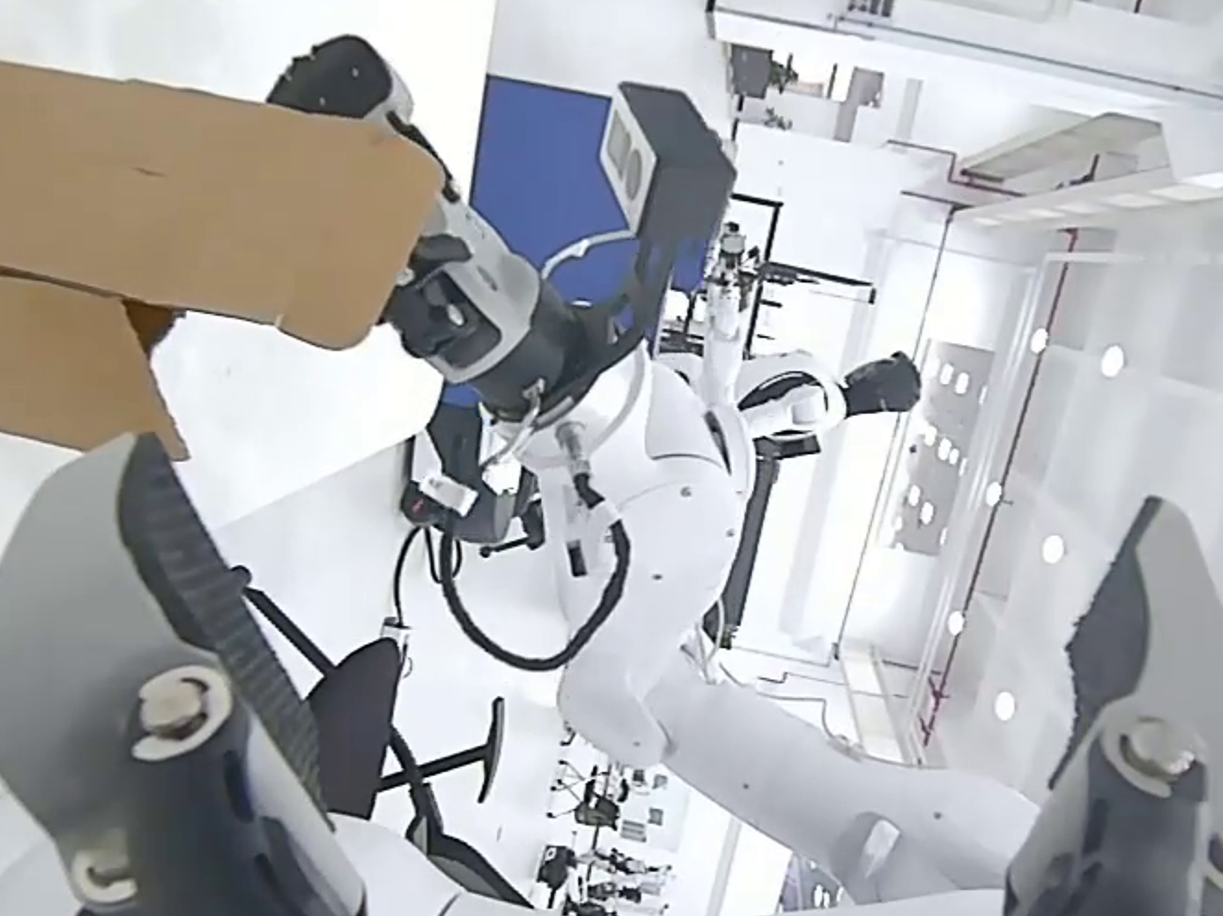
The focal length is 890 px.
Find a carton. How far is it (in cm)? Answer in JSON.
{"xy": [76, 246], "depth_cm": 22.0}
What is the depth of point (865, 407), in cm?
278.7
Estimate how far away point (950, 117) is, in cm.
659.6
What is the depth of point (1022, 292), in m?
6.964
